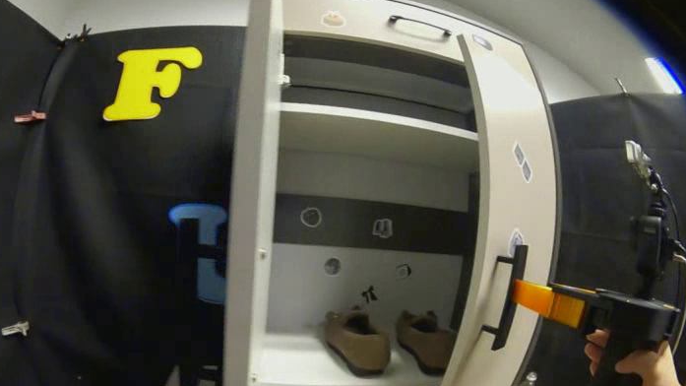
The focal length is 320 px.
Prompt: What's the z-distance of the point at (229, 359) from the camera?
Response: around 5.4 in

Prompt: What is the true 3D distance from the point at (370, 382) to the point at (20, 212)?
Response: around 41.2 in

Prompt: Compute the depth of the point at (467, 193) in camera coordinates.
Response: around 30.8 in

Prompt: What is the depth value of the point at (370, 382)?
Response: around 16.0 in

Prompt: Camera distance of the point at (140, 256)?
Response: around 29.3 in

